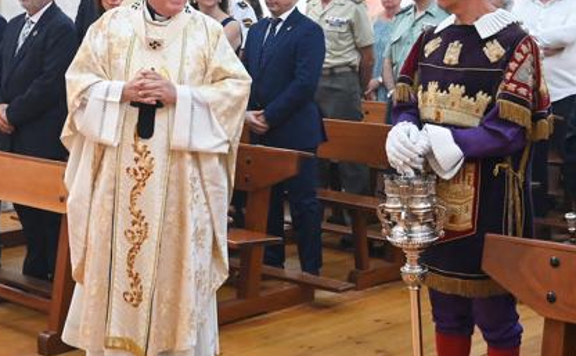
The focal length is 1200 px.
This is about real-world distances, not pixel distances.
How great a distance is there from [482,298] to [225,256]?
1249mm

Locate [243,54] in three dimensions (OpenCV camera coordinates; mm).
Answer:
(-263, -723, 7035)

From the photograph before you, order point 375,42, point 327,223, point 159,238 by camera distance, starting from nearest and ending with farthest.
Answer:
1. point 159,238
2. point 327,223
3. point 375,42

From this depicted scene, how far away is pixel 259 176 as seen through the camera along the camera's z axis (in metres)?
6.12

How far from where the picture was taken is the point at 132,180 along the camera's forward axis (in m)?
4.56

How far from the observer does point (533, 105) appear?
379 cm

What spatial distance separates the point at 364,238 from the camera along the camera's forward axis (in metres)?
6.74

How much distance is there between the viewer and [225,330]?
5.74 m

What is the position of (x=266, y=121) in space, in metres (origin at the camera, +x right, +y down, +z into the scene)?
(-0.12, -0.31, 6.50)

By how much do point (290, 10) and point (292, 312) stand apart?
170cm

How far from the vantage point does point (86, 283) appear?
465 cm

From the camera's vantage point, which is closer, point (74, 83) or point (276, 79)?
point (74, 83)

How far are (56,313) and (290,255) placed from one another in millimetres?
2344

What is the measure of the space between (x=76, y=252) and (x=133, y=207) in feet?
1.11

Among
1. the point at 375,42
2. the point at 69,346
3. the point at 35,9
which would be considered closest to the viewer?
the point at 69,346

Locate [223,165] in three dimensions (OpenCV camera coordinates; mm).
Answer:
(-253, -49, 4728)

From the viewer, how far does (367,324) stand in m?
5.80

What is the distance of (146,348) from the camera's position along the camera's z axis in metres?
4.51

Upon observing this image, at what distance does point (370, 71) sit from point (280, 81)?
6.77 feet

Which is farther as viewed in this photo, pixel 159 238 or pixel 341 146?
pixel 341 146

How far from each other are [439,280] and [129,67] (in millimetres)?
1523

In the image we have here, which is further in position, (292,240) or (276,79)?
(292,240)

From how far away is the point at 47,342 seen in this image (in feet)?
17.5
